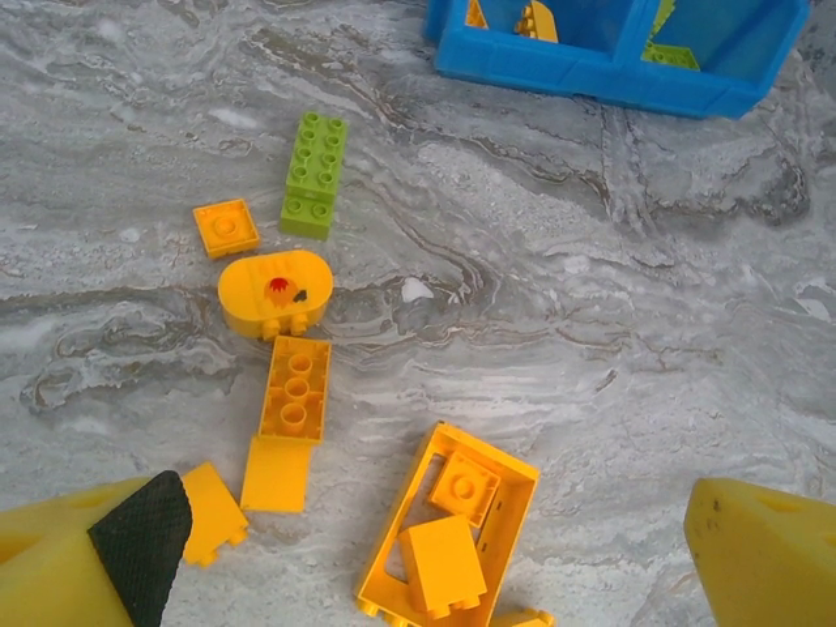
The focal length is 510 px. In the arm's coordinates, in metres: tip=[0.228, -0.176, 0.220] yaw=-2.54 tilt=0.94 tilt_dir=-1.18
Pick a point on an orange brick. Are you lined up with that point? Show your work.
Orange brick: pixel (295, 388)
Spot straight below the gripper: (324, 546)
Offset right in the image ≈ -0.025 m
Offset up in the image ≈ 0.079 m
Image right, in the arm's axes = (cos(yaw), sin(yaw)) = (cos(-2.54), sin(-2.54)) = (-0.824, -0.566)
Image up, in the arm's axes = (-sin(yaw), cos(yaw)) = (0.566, -0.824)
Move = offset right * image right + offset up * image up = -0.025 * (-0.824, -0.566) + 0.079 * (0.566, -0.824) = (0.065, -0.051) m
Goal = tip + move = (0.228, -0.176) + (0.065, -0.051) = (0.293, -0.227) m
Distance to move = sqrt(0.065^2 + (-0.051)^2) = 0.083 m
Lined up (within 0.02 m)? 0.083 >= 0.02, so no
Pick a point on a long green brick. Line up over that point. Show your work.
Long green brick: pixel (314, 170)
Spot straight below the gripper: (324, 546)
Offset right in the image ≈ -0.030 m
Offset up in the image ≈ 0.217 m
Image right, in the arm's axes = (cos(yaw), sin(yaw)) = (cos(-2.54), sin(-2.54)) = (-0.824, -0.566)
Image up, in the arm's axes = (-sin(yaw), cos(yaw)) = (0.566, -0.824)
Move = offset right * image right + offset up * image up = -0.030 * (-0.824, -0.566) + 0.217 * (0.566, -0.824) = (0.148, -0.162) m
Goal = tip + move = (0.228, -0.176) + (0.148, -0.162) = (0.376, -0.338) m
Distance to move = sqrt(0.148^2 + (-0.162)^2) = 0.219 m
Already lined up (within 0.02 m)? 0.219 >= 0.02, so no
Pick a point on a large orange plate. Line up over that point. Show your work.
Large orange plate: pixel (503, 478)
Spot straight below the gripper: (324, 546)
Offset right in the image ≈ 0.099 m
Offset up in the image ≈ 0.038 m
Image right, in the arm's axes = (cos(yaw), sin(yaw)) = (cos(-2.54), sin(-2.54)) = (-0.824, -0.566)
Image up, in the arm's axes = (-sin(yaw), cos(yaw)) = (0.566, -0.824)
Move = offset right * image right + offset up * image up = 0.099 * (-0.824, -0.566) + 0.038 * (0.566, -0.824) = (-0.060, -0.087) m
Goal = tip + move = (0.228, -0.176) + (-0.060, -0.087) = (0.168, -0.263) m
Distance to move = sqrt((-0.060)^2 + (-0.087)^2) = 0.106 m
Already lined up (within 0.02 m)? 0.106 >= 0.02, so no
